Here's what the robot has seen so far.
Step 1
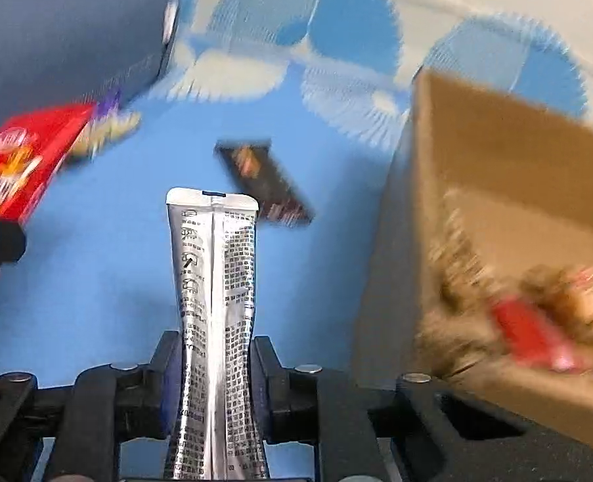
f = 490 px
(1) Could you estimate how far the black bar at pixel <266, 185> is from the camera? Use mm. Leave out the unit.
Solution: 434
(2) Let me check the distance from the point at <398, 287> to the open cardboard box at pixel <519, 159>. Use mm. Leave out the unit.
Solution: 287
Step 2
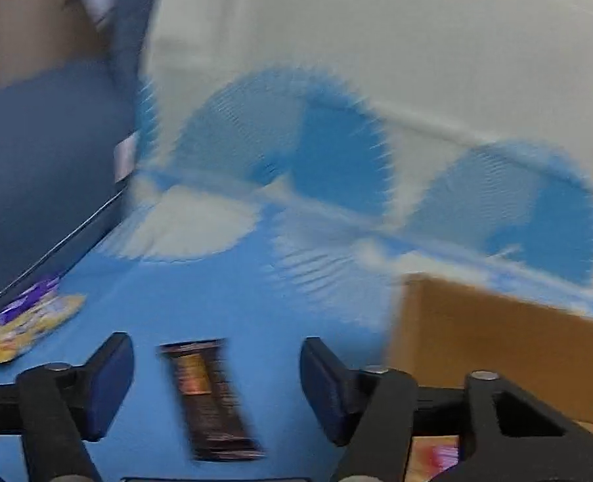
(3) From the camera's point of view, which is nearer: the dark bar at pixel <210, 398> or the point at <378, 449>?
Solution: point at <378, 449>
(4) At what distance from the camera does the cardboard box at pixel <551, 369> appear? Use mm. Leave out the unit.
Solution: 331
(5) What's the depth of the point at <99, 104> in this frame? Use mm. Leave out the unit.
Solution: 570
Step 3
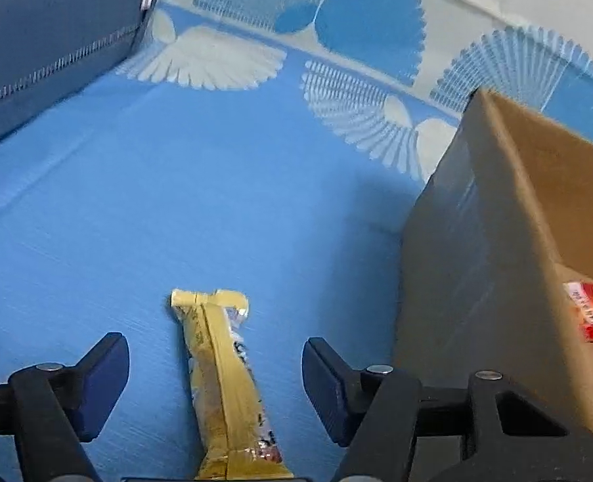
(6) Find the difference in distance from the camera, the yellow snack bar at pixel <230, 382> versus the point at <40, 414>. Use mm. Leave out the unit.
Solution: 106
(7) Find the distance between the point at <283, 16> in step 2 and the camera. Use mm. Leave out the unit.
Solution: 545
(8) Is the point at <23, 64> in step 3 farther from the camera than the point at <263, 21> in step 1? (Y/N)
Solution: N.
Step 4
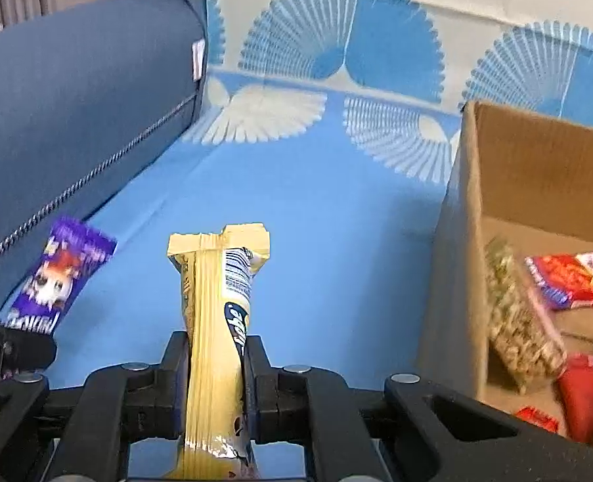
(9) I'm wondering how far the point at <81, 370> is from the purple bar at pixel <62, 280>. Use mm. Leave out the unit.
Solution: 97
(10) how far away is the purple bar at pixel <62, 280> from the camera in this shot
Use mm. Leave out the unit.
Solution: 223
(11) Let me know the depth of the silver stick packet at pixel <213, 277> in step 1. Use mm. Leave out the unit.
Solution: 158
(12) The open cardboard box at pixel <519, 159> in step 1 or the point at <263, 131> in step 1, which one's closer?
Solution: open cardboard box at pixel <519, 159> in step 1
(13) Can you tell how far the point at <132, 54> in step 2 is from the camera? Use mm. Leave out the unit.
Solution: 571
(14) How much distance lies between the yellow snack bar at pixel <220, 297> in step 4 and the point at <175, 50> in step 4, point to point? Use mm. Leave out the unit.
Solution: 495
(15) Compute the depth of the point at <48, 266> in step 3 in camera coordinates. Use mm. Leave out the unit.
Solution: 244
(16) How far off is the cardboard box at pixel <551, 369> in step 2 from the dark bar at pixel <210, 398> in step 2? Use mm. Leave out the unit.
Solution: 285
